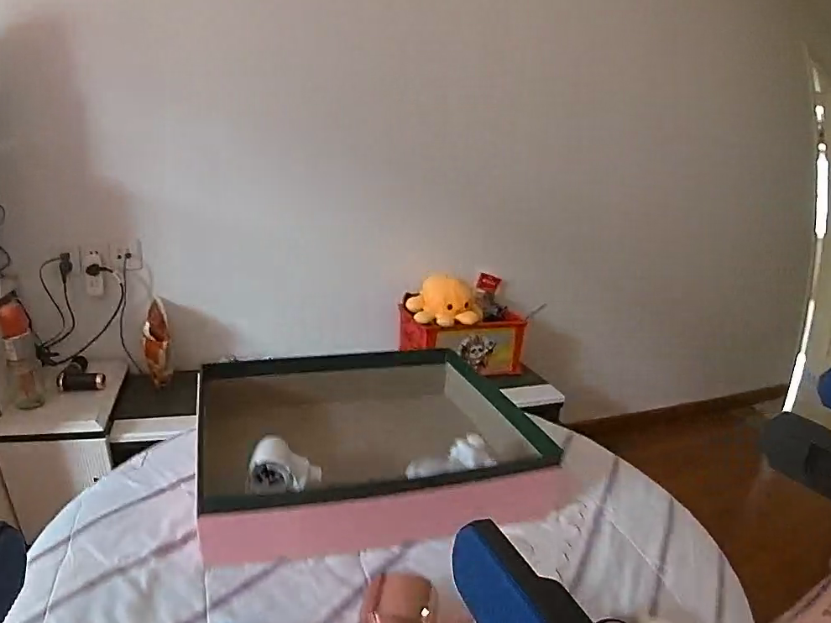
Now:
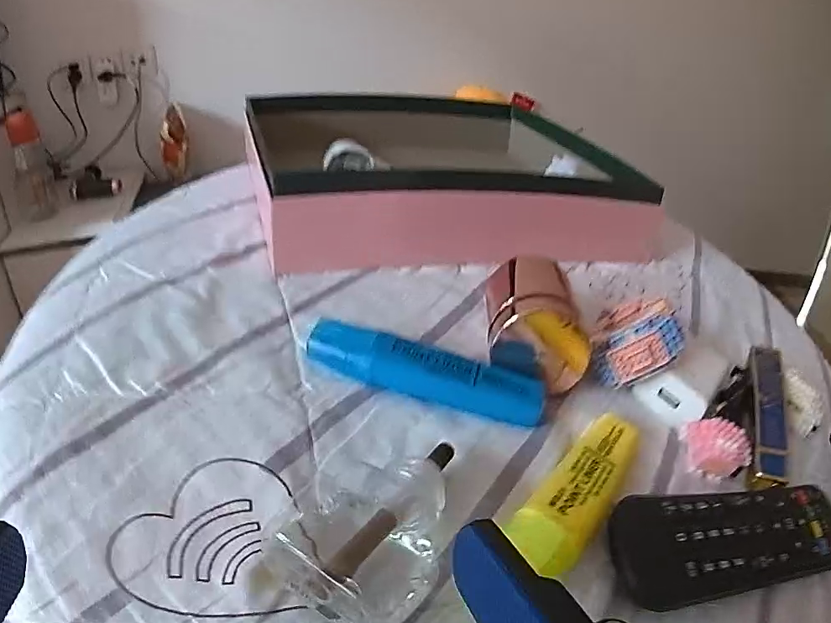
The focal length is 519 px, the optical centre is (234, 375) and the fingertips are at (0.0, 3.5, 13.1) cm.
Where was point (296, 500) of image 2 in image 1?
out of view
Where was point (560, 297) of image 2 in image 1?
[409, 620]
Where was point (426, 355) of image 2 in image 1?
out of view
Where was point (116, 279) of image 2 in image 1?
[80, 561]
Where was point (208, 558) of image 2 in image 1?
out of view
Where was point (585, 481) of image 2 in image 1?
out of view
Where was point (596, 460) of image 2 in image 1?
out of view
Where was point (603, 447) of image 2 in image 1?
out of view
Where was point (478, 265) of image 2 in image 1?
[377, 551]
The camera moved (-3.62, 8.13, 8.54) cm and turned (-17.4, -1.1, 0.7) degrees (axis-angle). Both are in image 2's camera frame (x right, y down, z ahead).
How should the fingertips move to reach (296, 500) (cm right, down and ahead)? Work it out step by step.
In image 1: out of view, so can't triangulate
Estimated depth ≈ 16.6 cm
Right of the camera = (x - centre x) · depth / focal length = (296 - 234) · 16.6 / 519 = 2.0 cm
Down from the camera = (y - centre y) · depth / focal length = (500 - 375) · 16.6 / 519 = 4.0 cm
Offset = (right, down, depth) - fingertips = (2.0, 4.0, 16.6) - (0.0, 3.5, 13.1) = (2.0, 0.5, 3.5) cm
Is that point where the fingertips would close? no
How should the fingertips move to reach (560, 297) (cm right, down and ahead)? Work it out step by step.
In image 1: (409, 620)
Lens distortion: too large to triangulate
Estimated depth ≈ 18.5 cm
Right of the camera ≈ 13.7 cm
Down from the camera ≈ -3.3 cm
Offset = (right, down, depth) - fingertips = (13.7, -3.3, 18.5) - (0.0, 3.5, 13.1) = (13.7, -6.8, 5.4) cm
Is that point where the fingertips would close? no
